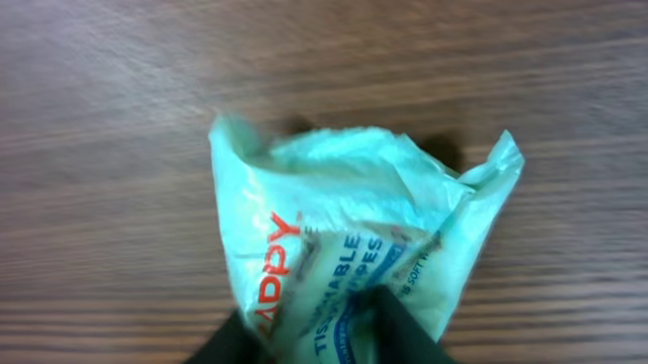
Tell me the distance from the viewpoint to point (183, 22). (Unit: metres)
0.098 metres
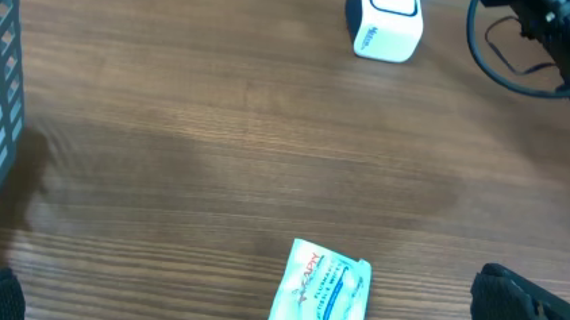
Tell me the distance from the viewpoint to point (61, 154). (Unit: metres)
0.385 metres
